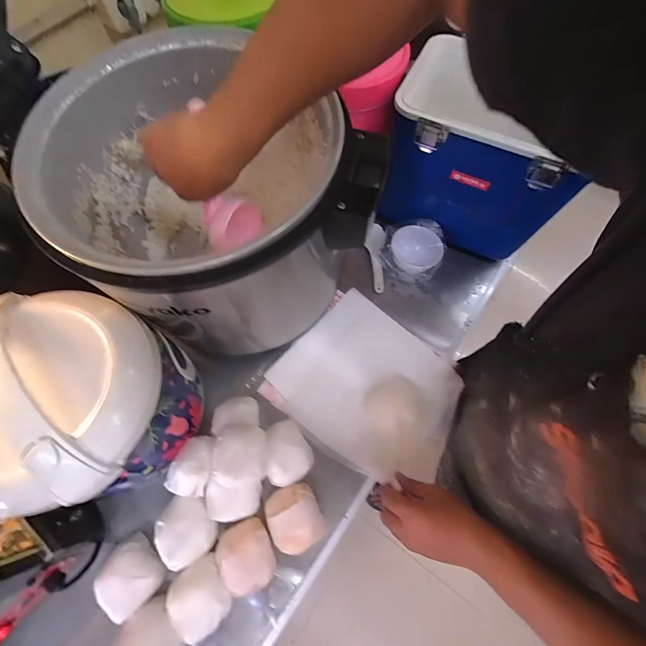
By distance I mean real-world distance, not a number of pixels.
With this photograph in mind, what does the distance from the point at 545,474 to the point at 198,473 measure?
420 millimetres

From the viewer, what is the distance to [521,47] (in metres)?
0.24

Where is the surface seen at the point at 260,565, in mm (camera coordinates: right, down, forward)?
(-85, 331, 426)

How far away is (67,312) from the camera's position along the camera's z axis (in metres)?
0.37

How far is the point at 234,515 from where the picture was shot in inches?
17.96

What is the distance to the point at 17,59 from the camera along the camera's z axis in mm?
357

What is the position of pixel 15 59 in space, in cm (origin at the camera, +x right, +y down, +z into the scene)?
(-35.0, -29.9, 35.5)

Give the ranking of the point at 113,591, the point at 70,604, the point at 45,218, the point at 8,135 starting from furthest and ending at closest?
the point at 70,604
the point at 113,591
the point at 8,135
the point at 45,218

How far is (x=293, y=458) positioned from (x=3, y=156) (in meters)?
0.53

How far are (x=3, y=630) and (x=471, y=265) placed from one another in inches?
36.33

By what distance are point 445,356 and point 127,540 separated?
0.58 m

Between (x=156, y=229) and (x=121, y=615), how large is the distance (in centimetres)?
56.2

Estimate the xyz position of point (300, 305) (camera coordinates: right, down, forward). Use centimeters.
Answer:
(-4.3, -3.4, 58.9)

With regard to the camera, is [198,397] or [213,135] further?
[198,397]

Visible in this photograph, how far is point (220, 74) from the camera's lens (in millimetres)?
440

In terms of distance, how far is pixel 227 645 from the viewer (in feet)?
1.44

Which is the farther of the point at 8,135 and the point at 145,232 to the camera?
the point at 145,232

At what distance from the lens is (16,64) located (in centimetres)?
35.8

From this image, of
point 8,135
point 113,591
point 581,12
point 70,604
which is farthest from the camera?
point 70,604

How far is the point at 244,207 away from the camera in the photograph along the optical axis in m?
0.43

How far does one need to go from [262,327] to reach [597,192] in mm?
549

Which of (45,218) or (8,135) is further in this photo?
(8,135)

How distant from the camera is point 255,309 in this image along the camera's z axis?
21.81 inches
